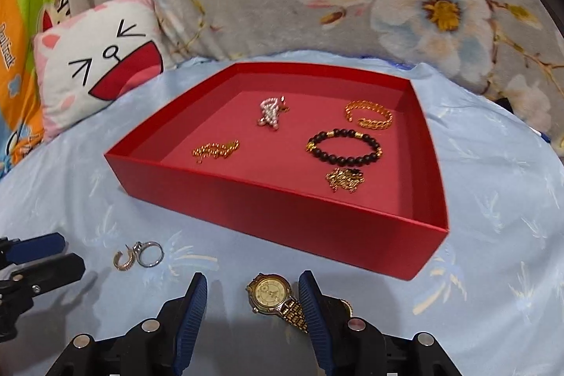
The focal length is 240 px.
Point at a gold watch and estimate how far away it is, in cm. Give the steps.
Pixel: (269, 290)
Opposite edges: (274, 315), (287, 282)
Apparent size = √((287 - 274)² + (315 - 282)²) = 35 px
Real size ≈ 1.9 cm
Depth = focal length × real size / apparent size = 240 × 1.9 / 35 = 13.0 cm
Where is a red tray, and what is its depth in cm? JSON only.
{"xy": [271, 191], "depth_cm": 11.7}
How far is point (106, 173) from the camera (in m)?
0.245
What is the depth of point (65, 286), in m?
0.147
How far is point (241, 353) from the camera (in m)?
0.112
